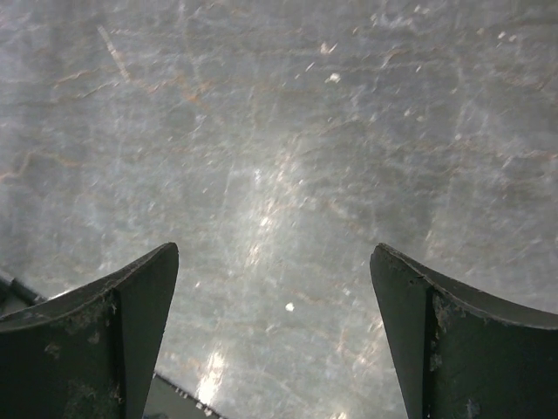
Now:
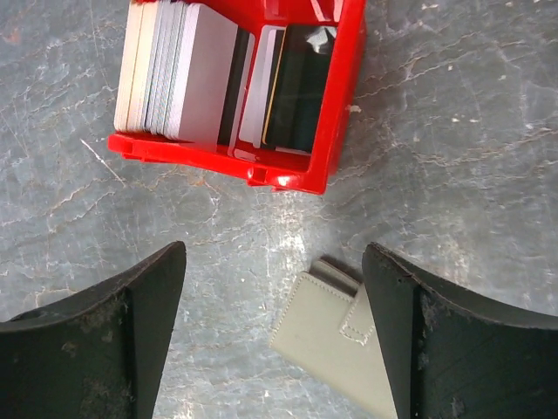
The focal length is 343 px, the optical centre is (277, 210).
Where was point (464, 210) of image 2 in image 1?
[388, 188]
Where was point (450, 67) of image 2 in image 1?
[418, 68]
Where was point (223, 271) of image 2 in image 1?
[191, 179]
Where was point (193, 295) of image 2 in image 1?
[161, 191]
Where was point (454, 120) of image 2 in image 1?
[406, 113]
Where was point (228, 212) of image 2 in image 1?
[208, 132]
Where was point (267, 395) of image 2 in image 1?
[197, 286]
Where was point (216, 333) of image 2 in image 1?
[171, 227]
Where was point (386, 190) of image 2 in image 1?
[336, 153]
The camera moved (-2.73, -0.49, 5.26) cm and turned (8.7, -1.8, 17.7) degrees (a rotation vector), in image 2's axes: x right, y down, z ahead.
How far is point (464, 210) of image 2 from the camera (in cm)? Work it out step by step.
In image 1: (388, 188)
Lens distortion: small
Without the rotation = (388, 188) rotated by (-8.7, 1.8, -17.7) degrees = (395, 205)
Disparity in x = 395 − 464 = -69 px
Pixels from centre = 395 − 277 = 118 px
Depth = (focal length × move right − pixels from centre × move ahead) ÷ disparity = (343 × (-2.73) − 118 × 5.26) ÷ (-69) = (-936.39 − 620.68) ÷ (-69) = -1557.07 ÷ (-69) = 22.6 cm
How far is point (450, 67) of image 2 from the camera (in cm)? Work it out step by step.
In image 1: (418, 68)
Lens distortion: small
Without the rotation = (418, 68) rotated by (-8.7, 1.8, -17.7) degrees = (382, 89)
Disparity in x = 382 − 450 = -68 px
Pixels from centre = 382 − 277 = 105 px
Depth = (focal length × move right − pixels from centre × move ahead) ÷ disparity = (343 × (-2.73) − 105 × 5.26) ÷ (-68) = (-936.39 − 552.3) ÷ (-68) = -1488.69 ÷ (-68) = 21.9 cm
